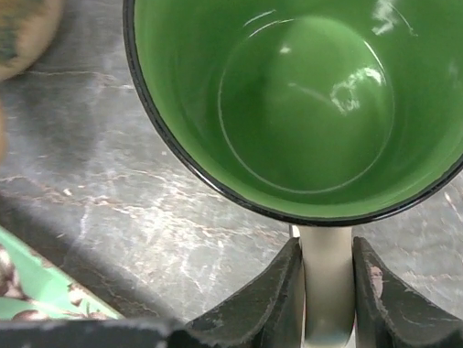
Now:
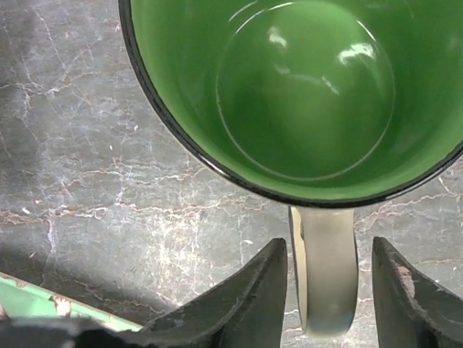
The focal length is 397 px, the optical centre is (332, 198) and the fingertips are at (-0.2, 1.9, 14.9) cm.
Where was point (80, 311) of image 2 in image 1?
[91, 303]
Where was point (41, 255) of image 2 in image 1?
[69, 238]
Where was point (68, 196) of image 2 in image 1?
[111, 188]
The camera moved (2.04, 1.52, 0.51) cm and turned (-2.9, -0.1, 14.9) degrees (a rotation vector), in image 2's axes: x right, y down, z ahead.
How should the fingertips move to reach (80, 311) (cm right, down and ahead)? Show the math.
In image 1: (91, 303)
Lens distortion: small
With the camera's turn undone = (91, 303) rotated by (2.9, 0.1, -14.9) degrees = (128, 339)
Shift in x = 128 − 80 = 48 px
Pixels from centre = 128 − 332 = -204 px
Depth = (focal length × move right − pixels from centre × move ahead) / shift = (397 × 2.04 − (-204) × 0.51) / 48 = (809.88 − (-104.04)) / 48 = 913.92 / 48 = 19.0 cm
Right of the camera ≈ -12.2 cm
Down from the camera ≈ 5.5 cm
Offset = (right, down, depth) − fingertips = (-12.2, 5.5, 19.0) − (-0.2, 1.9, 14.9) = (-12.0, 3.6, 4.1) cm
Between the fingers? no
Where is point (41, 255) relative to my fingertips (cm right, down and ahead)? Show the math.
In image 1: (69, 238)
Lens distortion: small
With the camera's turn undone = (69, 238) rotated by (2.9, 0.1, -14.9) degrees = (88, 283)
Shift in x = 88 − 41 = 47 px
Pixels from centre = 88 − 332 = -244 px
Depth = (focal length × move right − pixels from centre × move ahead) / shift = (397 × 2.04 − (-244) × 0.51) / 47 = (809.88 − (-124.44)) / 47 = 934.32 / 47 = 19.9 cm
Right of the camera ≈ -14.8 cm
Down from the camera ≈ 2.9 cm
Offset = (right, down, depth) − fingertips = (-14.8, 2.9, 19.9) − (-0.2, 1.9, 14.9) = (-14.6, 1.0, 5.0) cm
Between the fingers? no
